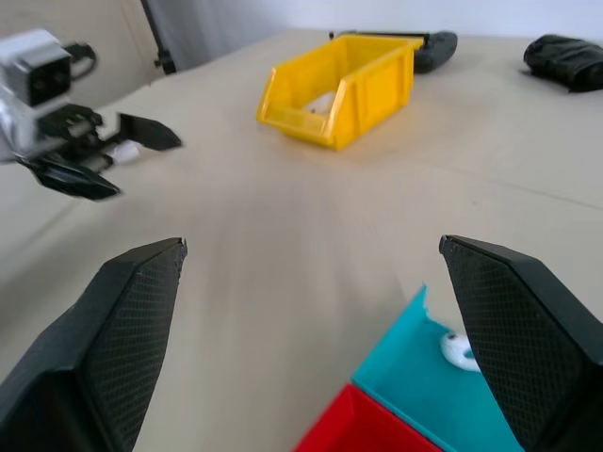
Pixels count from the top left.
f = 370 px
(1) How far off is the point at (x=370, y=360) from whoever took this picture, in inches?
Solution: 7 in.
(2) How far off is the point at (x=342, y=180) from whoever took this picture, in inches?
Solution: 15 in.
(3) How far off is the point at (x=197, y=20) from whoever took this picture, in inches?
Solution: 44 in.
(4) How far off is the point at (x=512, y=339) from whoever took this picture, in inches?
Solution: 3 in.
(5) How far off is the point at (x=15, y=161) from whoever took this picture, in inches?
Solution: 12 in.
(6) How far off is the point at (x=209, y=18) from whoever took this picture, in inches?
Solution: 42 in.
(7) Estimate depth: the point at (x=524, y=295). I need it in inches.
Solution: 3 in.
